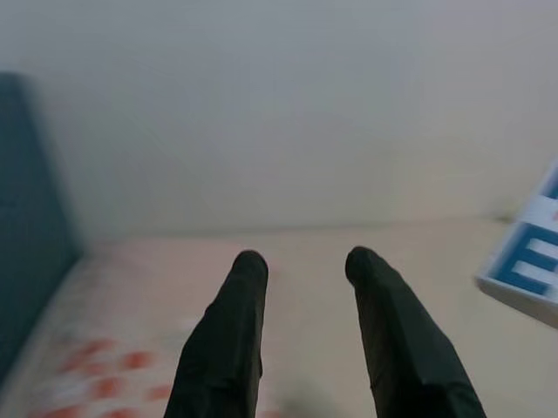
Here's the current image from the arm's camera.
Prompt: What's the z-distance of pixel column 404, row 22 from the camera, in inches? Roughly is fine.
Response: 32 in

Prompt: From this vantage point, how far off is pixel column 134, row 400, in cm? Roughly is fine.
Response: 41 cm

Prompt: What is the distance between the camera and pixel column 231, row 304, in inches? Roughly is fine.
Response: 3 in

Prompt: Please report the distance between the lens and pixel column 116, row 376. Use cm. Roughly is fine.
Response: 44 cm

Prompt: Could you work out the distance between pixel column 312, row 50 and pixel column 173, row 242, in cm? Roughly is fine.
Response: 54 cm

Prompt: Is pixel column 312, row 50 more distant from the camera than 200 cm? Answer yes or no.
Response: no

